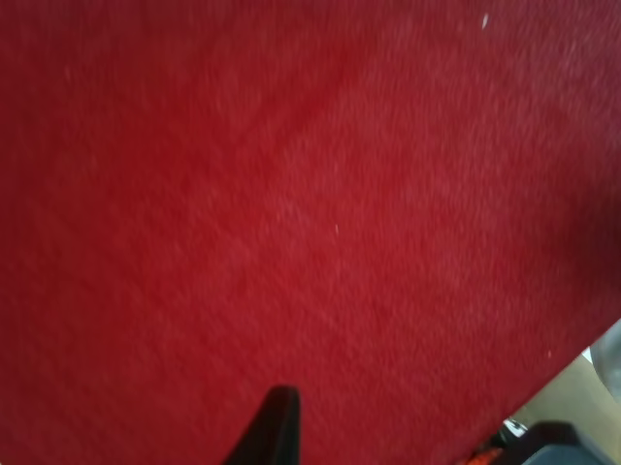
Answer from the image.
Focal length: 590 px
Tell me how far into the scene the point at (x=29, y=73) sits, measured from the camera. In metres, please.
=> 0.290 m
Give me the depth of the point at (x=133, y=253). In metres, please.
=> 0.293 m
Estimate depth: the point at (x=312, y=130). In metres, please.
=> 0.271 m
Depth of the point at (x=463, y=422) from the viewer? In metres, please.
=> 0.280 m
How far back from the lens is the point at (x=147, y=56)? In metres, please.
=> 0.279 m
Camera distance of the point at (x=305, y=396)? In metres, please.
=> 0.290 m
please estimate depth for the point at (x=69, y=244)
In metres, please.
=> 0.298 m
